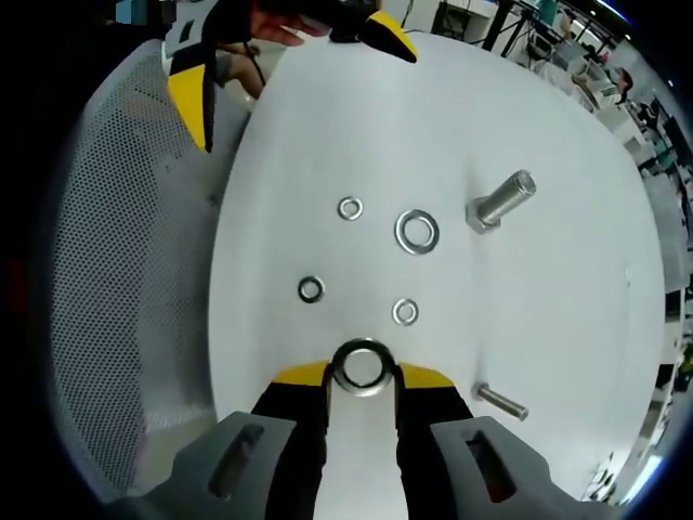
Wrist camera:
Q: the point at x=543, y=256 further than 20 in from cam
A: No
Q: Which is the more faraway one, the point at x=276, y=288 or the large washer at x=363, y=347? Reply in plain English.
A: Out of the point at x=276, y=288 and the large washer at x=363, y=347, the one further from the camera is the point at x=276, y=288.
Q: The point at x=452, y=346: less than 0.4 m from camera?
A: Yes
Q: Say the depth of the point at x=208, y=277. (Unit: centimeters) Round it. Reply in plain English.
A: Looking through the camera, the point at x=208, y=277 is about 18 cm away.
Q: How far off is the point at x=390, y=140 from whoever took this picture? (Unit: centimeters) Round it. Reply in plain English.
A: The camera is separated from the point at x=390, y=140 by 19 cm.
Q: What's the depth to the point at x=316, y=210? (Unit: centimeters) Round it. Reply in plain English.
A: Seen from the camera, the point at x=316, y=210 lies at a depth of 18 cm.
